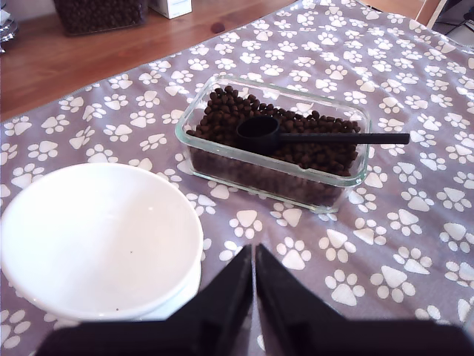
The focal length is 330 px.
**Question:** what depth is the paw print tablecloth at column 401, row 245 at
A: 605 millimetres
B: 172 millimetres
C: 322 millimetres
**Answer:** C: 322 millimetres

